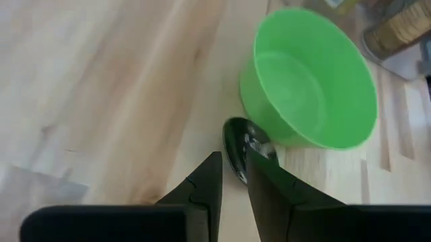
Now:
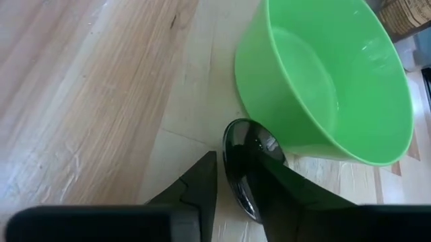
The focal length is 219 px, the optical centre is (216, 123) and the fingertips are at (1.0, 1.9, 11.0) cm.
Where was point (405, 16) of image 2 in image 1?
[396, 34]
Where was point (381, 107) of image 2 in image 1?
[357, 111]
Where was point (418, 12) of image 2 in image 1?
[405, 30]
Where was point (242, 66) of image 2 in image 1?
[243, 82]
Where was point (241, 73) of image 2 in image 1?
[244, 87]
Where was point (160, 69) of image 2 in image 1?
[188, 87]
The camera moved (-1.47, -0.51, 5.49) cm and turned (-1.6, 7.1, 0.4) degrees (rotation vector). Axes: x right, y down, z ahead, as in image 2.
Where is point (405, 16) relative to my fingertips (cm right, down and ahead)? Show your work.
Match in image 1: (396, 34)
Lens distortion: small
Without the rotation = (396, 34) rotated by (1.6, -7.1, -0.4) degrees = (356, 34)
Parallax in x = 356 − 405 = -49 px
Pixels from centre = 356 − 216 = 140 px
Depth = (focal length × move right − pixels from centre × move ahead) / parallax = (219 × (-1.47) − 140 × 5.49) / (-49) = (-321.93 − 768.6) / (-49) = -1090.53 / (-49) = 22.3 cm
Right of the camera ≈ 19.5 cm
Down from the camera ≈ -11.0 cm
Offset = (right, down, depth) − fingertips = (19.5, -11.0, 22.3) − (1.0, 1.9, 11.0) = (18.5, -12.9, 11.3) cm
Between the fingers? no
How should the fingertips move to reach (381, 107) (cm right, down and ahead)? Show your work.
Match in image 1: (357, 111)
Lens distortion: small
Without the rotation = (357, 111) rotated by (1.6, -7.1, -0.4) degrees = (321, 105)
Parallax in x = 321 − 381 = -60 px
Pixels from centre = 321 − 216 = 105 px
Depth = (focal length × move right − pixels from centre × move ahead) / parallax = (219 × (-1.47) − 105 × 5.49) / (-60) = (-321.93 − 576.45) / (-60) = -898.38 / (-60) = 15.0 cm
Right of the camera = (x − centre x) × depth / focal length = (381 − 216) × 15.0 / 219 = 11.3 cm
Down from the camera = (y − centre y) × depth / focal length = (107 − 123) × 15.0 / 219 = -1.1 cm
Offset = (right, down, depth) − fingertips = (11.3, -1.1, 15.0) − (1.0, 1.9, 11.0) = (10.3, -3.0, 4.0) cm
Between the fingers? no
